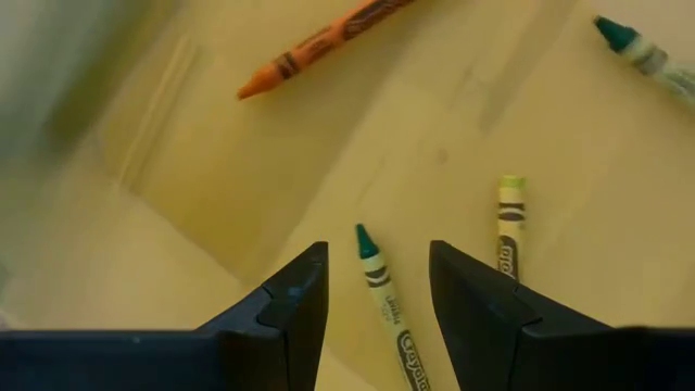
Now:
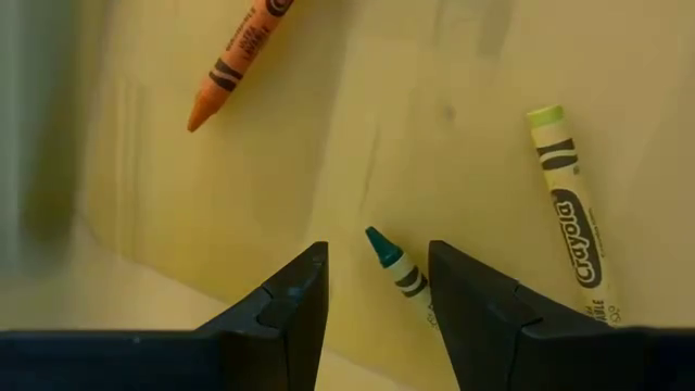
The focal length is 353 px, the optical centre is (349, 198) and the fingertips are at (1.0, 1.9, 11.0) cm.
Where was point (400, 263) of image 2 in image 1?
[375, 259]
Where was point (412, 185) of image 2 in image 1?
[400, 201]
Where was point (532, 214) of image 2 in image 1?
[481, 248]
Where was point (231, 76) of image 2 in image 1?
[291, 68]
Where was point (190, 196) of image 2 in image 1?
[211, 153]
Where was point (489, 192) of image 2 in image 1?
[454, 223]
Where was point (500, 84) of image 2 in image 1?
[486, 149]
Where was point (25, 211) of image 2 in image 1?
[55, 110]
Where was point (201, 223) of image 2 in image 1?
[212, 179]
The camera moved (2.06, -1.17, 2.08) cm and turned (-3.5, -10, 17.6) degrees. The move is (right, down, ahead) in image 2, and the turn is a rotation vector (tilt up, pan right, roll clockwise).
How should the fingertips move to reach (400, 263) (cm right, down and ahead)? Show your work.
Same point in image 1: (375, 259)
Lens distortion: small
With the camera's turn undone = (375, 259) rotated by (3.5, 10, -17.6) degrees = (452, 218)
Shift in x = 452 - 400 = 52 px
Pixels from centre = 452 - 349 = 103 px
Depth = (focal length * move right - pixels from centre * move ahead) / shift = (353 * 2.06 - 103 * 2.08) / 52 = (727.18 - 214.24) / 52 = 512.94 / 52 = 9.9 cm
Right of the camera = (x - centre x) * depth / focal length = (400 - 349) * 9.9 / 353 = 1.4 cm
Down from the camera = (y - centre y) * depth / focal length = (263 - 198) * 9.9 / 353 = 1.8 cm
Offset = (right, down, depth) - fingertips = (1.4, 1.8, 9.9) - (1.0, 1.9, 11.0) = (0.4, -0.1, -1.1) cm
If I closed now, would that point be between the fingertips? yes
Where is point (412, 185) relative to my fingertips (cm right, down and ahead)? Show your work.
Same point in image 1: (400, 201)
Lens distortion: small
With the camera's turn undone = (400, 201) rotated by (3.5, 10, -17.6) degrees = (460, 153)
Shift in x = 460 - 412 = 48 px
Pixels from centre = 460 - 349 = 111 px
Depth = (focal length * move right - pixels from centre * move ahead) / shift = (353 * 2.06 - 111 * 2.08) / 48 = (727.18 - 230.88) / 48 = 496.3 / 48 = 10.3 cm
Right of the camera = (x - centre x) * depth / focal length = (412 - 349) * 10.3 / 353 = 1.8 cm
Down from the camera = (y - centre y) * depth / focal length = (185 - 198) * 10.3 / 353 = -0.4 cm
Offset = (right, down, depth) - fingertips = (1.8, -0.4, 10.3) - (1.0, 1.9, 11.0) = (0.8, -2.3, -0.7) cm
If I closed now, would that point be between the fingertips? no
